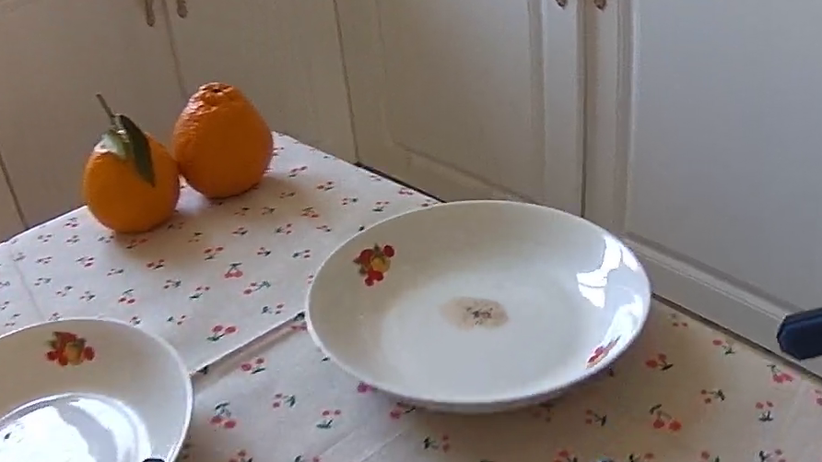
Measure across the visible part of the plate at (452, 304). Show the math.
Actual size ≈ 17.5 cm
Opposite edges: (307, 306), (649, 306)
Size in the image = 649 - 307 = 342 px
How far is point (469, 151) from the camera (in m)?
1.276
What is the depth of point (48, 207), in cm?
116.4
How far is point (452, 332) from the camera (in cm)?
37.4
